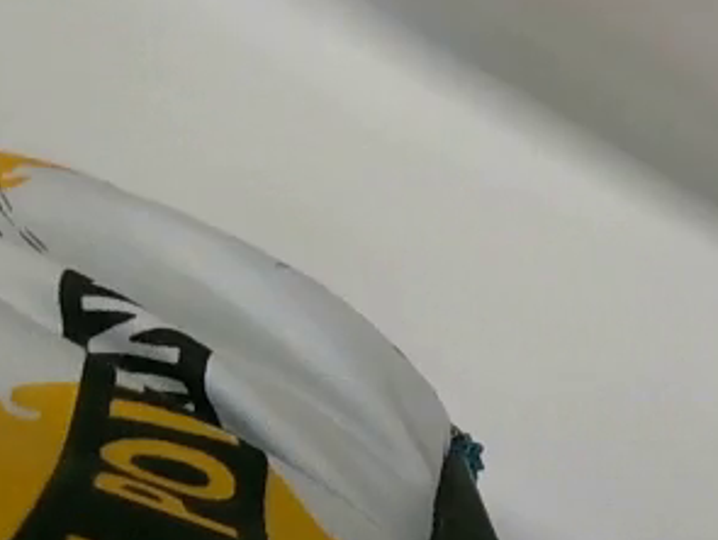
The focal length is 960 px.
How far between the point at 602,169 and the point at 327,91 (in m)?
0.119

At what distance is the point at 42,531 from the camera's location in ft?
0.297

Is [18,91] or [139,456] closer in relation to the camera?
[139,456]

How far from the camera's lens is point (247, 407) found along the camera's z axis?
0.390 feet

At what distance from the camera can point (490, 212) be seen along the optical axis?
38.3 cm

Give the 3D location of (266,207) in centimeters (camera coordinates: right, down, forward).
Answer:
(-3.3, -2.2, 36.4)

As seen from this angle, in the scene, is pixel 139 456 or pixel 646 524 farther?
pixel 646 524

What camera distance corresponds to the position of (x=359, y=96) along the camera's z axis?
385 millimetres

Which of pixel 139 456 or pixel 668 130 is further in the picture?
pixel 668 130

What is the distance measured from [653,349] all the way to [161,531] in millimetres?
320

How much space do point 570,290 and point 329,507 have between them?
0.288m

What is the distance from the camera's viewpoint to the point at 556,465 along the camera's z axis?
1.174ft

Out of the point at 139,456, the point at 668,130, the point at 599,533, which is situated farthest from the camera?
the point at 668,130

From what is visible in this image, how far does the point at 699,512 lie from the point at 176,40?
27.3 cm

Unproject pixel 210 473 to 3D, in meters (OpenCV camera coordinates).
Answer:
(-0.016, 0.022, 0.104)

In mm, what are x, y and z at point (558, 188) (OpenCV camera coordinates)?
(83, -33, 393)

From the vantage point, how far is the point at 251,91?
1.234 feet

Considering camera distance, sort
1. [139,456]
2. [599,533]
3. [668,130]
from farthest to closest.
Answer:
[668,130] > [599,533] > [139,456]

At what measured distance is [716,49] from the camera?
354 mm

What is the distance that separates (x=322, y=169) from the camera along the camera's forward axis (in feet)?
1.224

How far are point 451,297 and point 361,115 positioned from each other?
0.263 ft

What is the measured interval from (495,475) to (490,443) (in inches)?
0.47

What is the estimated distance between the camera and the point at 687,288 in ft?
1.289
